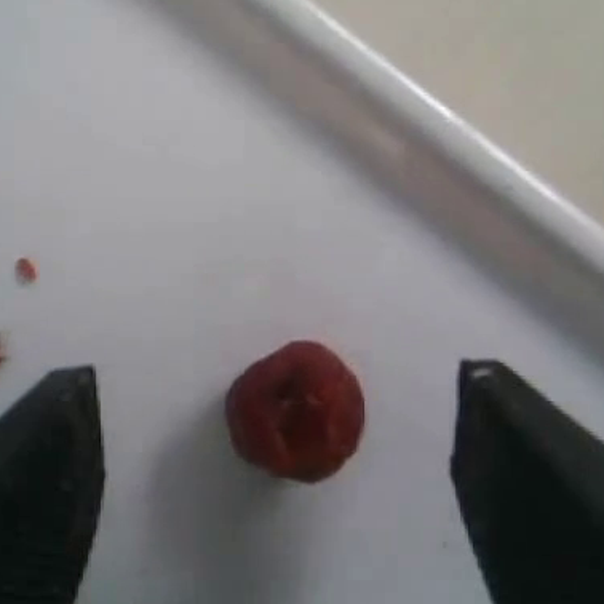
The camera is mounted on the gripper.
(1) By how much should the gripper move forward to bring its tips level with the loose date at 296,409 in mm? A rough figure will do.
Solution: 14 millimetres
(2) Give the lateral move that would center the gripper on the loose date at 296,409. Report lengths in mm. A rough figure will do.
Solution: 3 millimetres to the right
